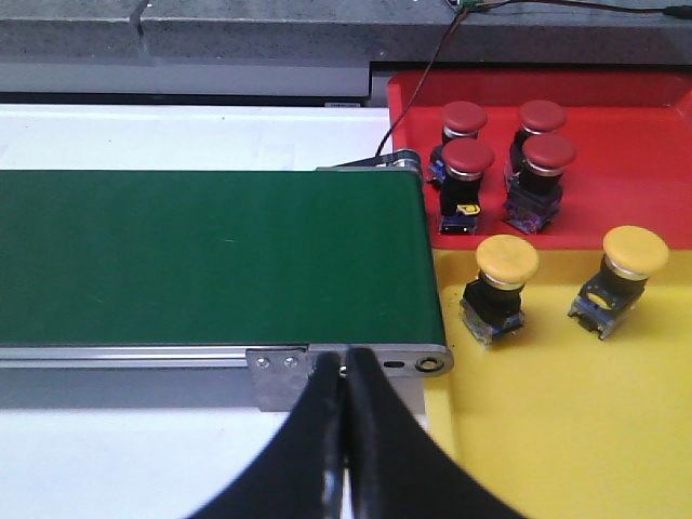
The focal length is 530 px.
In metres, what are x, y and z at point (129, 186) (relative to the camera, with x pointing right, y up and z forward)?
(-0.151, 0.043, 0.379)

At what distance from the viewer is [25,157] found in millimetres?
520

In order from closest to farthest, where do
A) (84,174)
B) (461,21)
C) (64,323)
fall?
(64,323) → (84,174) → (461,21)

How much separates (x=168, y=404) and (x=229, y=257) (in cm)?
10.4

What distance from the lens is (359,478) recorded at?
74mm

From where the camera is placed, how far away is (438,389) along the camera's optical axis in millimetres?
317

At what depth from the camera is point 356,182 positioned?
38.3cm

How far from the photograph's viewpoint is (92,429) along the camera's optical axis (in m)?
0.33

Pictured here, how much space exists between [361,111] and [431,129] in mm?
79

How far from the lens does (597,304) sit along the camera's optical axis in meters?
0.35

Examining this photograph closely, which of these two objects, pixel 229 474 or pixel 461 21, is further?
pixel 461 21

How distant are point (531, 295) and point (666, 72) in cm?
31.9

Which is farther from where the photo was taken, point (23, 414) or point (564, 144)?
point (564, 144)

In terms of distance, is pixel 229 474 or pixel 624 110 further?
pixel 624 110

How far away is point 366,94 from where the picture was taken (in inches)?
22.76

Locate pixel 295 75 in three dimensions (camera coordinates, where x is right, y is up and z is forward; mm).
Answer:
(-49, 180, 560)

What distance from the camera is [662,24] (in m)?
0.50

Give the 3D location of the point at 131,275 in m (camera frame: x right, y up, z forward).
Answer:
(-0.128, -0.017, 0.325)

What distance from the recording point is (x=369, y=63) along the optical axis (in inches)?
21.30

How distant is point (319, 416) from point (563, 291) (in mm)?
360

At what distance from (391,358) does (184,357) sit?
4.51 inches

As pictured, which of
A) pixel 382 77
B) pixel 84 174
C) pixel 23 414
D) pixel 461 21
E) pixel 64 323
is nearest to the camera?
pixel 64 323

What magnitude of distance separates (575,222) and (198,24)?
1.260 ft
